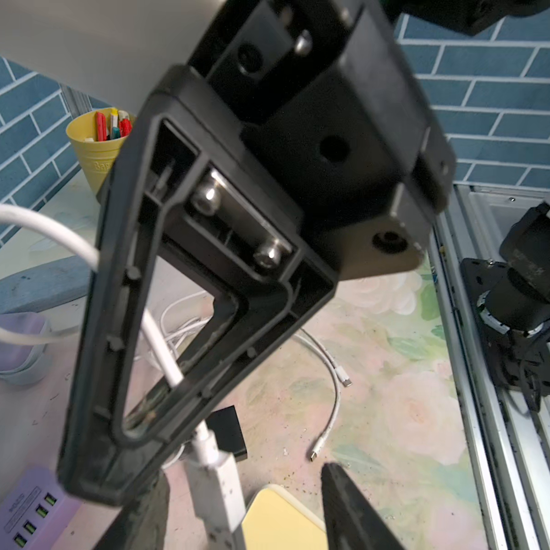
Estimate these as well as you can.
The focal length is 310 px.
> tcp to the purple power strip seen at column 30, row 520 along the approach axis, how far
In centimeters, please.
9.0 centimeters.
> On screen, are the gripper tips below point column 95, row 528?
No.
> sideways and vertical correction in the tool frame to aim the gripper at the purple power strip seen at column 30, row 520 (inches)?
Left 7.2 inches, then down 7.5 inches.
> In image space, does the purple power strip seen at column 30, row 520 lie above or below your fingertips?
Below.
